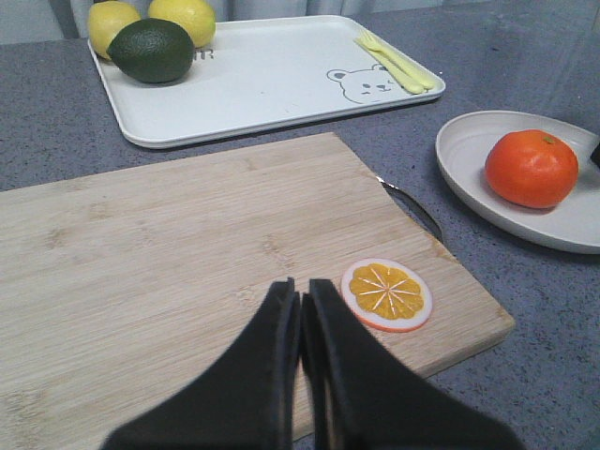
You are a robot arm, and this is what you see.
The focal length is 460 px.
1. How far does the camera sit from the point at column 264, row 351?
85 mm.
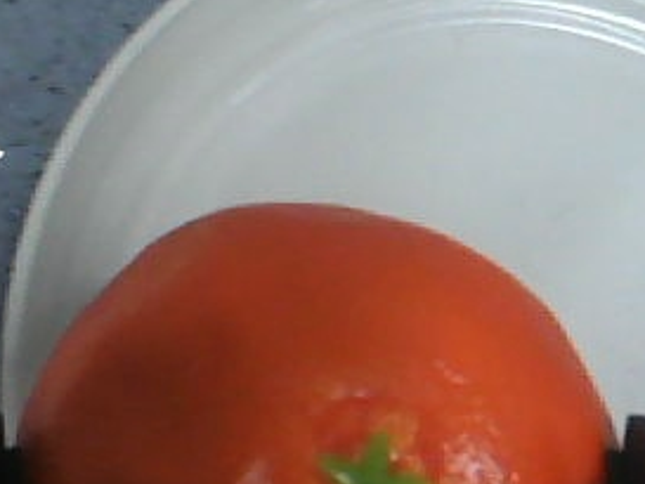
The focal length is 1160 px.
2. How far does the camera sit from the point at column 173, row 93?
226 mm.
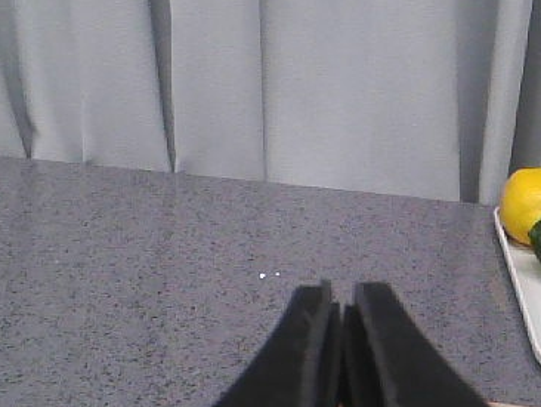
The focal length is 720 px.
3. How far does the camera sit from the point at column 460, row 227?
630 mm.
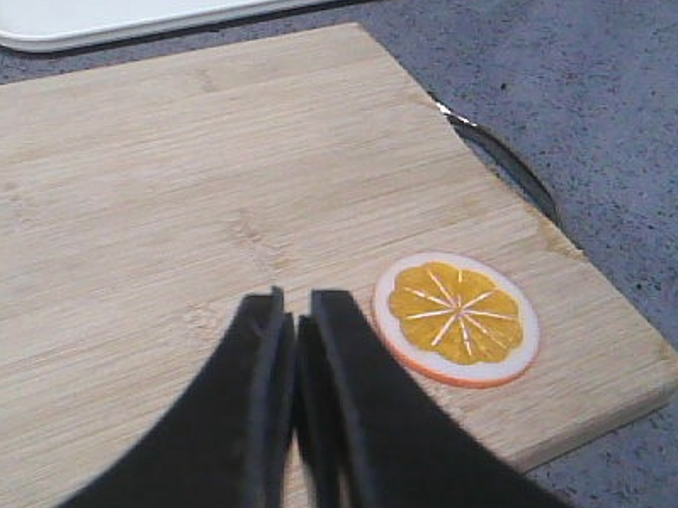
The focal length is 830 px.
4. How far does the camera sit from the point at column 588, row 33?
482 mm.
